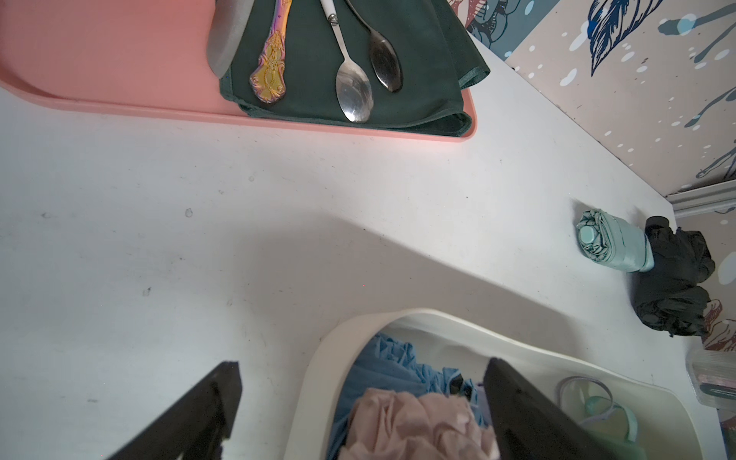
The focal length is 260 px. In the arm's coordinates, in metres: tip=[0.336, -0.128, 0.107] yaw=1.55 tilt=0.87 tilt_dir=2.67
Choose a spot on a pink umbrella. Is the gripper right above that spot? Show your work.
Pink umbrella: at (418, 423)
Where the gripper would land: (301, 341)
Gap right in the image ~ 0.020 m
Gap up in the image ~ -0.018 m
Image right, in the arm's axes = (cos(yaw), sin(yaw)) = (cos(1.55), sin(1.55)) = (0.021, 1.000)
Image up, in the arm's axes = (-sin(yaw), cos(yaw)) = (-1.000, 0.021)
Move = gap right * image right + gap up * image up = 0.020 * (0.021, 1.000) + (-0.018) * (-1.000, 0.021) = (0.018, 0.020) m
Goal = tip + move = (0.336, -0.128) + (0.018, 0.020) = (0.354, -0.108) m
Distance to move = sqrt(0.018**2 + 0.020**2) = 0.027 m
Lined up (within 0.02 m)? 0.027 >= 0.02, so no
